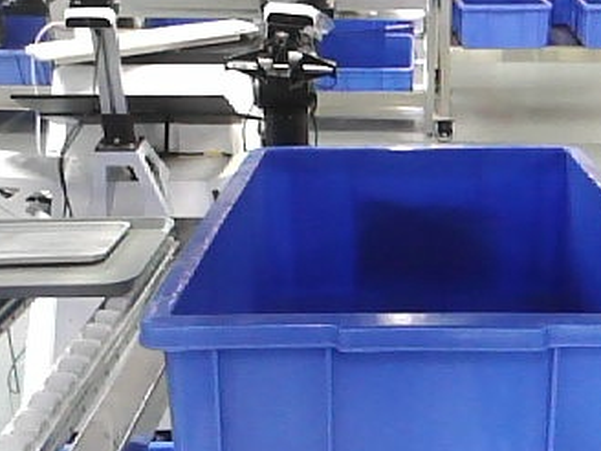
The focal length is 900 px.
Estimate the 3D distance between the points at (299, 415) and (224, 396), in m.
0.05
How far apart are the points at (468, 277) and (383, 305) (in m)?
0.10
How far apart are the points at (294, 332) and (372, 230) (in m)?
0.47
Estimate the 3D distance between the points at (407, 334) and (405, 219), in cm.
47.1
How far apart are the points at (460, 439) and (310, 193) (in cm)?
46.9
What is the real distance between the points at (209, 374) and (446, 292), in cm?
48.2
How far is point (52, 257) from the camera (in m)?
1.12
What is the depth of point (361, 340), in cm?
51.8
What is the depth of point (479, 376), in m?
0.55
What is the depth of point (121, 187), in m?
1.67
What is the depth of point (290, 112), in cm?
145.7
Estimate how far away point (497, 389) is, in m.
0.55
